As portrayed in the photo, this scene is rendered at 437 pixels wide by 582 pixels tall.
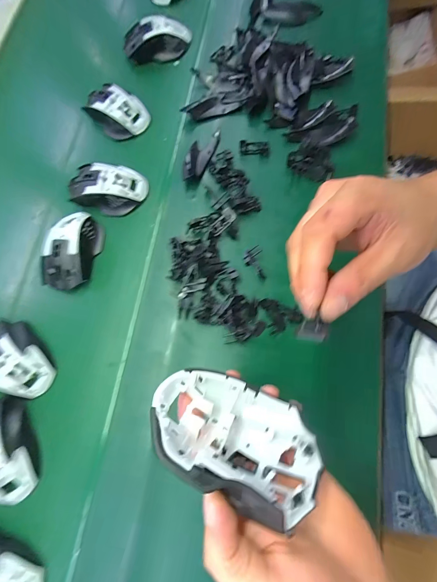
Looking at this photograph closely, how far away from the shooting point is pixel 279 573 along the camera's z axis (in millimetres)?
152

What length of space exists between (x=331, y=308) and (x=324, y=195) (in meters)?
0.09

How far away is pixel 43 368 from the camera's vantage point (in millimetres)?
341

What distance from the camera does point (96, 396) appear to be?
367 mm

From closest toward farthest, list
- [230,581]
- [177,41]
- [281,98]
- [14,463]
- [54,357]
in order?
[230,581], [14,463], [54,357], [281,98], [177,41]

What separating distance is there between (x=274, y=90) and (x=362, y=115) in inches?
5.15

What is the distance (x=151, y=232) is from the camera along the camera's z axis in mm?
392

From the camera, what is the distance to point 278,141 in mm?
395

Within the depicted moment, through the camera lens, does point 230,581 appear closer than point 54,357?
Yes

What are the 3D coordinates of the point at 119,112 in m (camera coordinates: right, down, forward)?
(-0.148, -0.269, 0.415)

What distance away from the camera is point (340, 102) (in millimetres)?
390

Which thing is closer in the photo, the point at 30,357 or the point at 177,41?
the point at 30,357

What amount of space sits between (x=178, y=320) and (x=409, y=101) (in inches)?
37.00

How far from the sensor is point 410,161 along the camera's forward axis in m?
0.88

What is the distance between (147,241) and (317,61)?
1.216 ft

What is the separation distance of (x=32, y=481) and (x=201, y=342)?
0.803ft

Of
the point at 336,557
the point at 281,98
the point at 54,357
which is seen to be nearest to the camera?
the point at 336,557

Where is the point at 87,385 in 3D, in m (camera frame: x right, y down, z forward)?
(-0.175, 0.126, 0.367)

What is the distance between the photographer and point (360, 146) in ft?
1.25

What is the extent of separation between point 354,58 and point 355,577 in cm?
57.4

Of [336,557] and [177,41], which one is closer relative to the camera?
[336,557]

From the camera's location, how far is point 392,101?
0.78 metres

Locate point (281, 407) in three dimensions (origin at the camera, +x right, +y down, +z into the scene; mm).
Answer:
(47, 86, 204)
